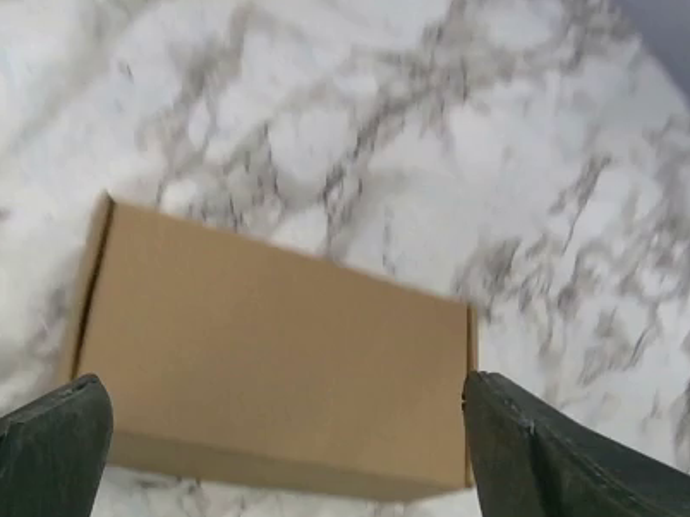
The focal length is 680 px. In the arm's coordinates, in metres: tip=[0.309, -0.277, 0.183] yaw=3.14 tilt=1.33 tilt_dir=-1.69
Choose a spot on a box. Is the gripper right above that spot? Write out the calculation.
Box: at (261, 364)
Going straight down, the gripper lands at: (133, 494)
Offset right in the image: about 0.035 m
Offset up in the image: about 0.045 m
Image right, in the arm's axes = (cos(yaw), sin(yaw)) = (cos(3.14), sin(3.14)) = (-1.000, 0.002)
Image up, in the arm's axes = (-sin(yaw), cos(yaw)) = (-0.002, -1.000)
Move = offset right * image right + offset up * image up = 0.035 * (-1.000, 0.002) + 0.045 * (-0.002, -1.000) = (-0.035, -0.045) m
Goal = tip + move = (0.309, -0.277) + (-0.035, -0.045) = (0.274, -0.322) m
Length of the move = sqrt((-0.035)^2 + (-0.045)^2) = 0.057 m
Lined up (within 0.02 m)? 0.057 >= 0.02, so no
